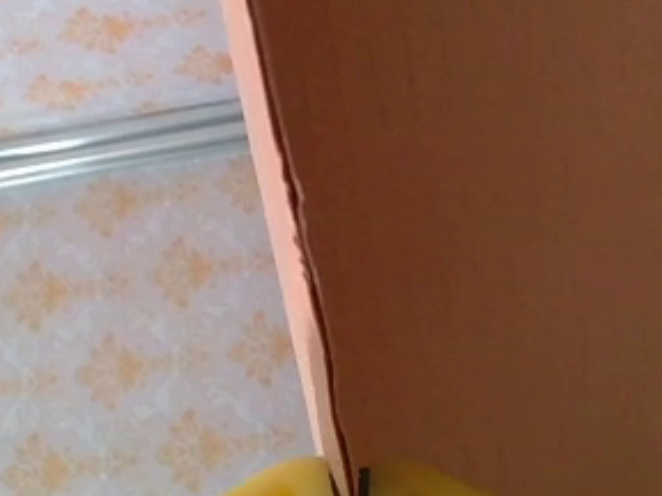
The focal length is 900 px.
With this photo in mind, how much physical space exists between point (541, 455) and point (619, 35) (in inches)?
2.15

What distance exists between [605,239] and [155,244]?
672mm

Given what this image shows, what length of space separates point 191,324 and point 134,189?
132mm

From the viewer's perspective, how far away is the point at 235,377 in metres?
0.711

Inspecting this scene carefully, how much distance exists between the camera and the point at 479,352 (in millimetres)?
112

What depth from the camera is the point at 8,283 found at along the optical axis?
76.4cm

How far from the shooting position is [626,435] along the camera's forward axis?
0.118 meters

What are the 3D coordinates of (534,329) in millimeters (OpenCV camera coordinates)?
(25, 10, 111)

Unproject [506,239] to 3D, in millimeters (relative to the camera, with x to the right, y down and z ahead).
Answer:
(21, -1, 107)

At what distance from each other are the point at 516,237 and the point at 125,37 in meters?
0.587

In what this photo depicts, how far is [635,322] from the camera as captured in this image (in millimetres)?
112

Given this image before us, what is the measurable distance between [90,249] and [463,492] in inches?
28.00

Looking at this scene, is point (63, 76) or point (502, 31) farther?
point (63, 76)

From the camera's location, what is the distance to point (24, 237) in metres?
0.775

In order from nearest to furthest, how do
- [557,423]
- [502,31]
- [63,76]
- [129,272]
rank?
1. [502,31]
2. [557,423]
3. [63,76]
4. [129,272]

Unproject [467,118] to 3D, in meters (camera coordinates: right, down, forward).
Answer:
(0.015, -0.015, 0.100)

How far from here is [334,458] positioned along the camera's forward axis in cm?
8.8

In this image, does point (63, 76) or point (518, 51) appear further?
point (63, 76)

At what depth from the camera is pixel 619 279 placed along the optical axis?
109 millimetres

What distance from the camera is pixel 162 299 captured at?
0.739 meters

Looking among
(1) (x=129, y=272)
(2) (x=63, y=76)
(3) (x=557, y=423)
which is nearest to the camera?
(3) (x=557, y=423)

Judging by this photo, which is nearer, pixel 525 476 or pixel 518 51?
pixel 518 51

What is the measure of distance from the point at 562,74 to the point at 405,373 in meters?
0.040
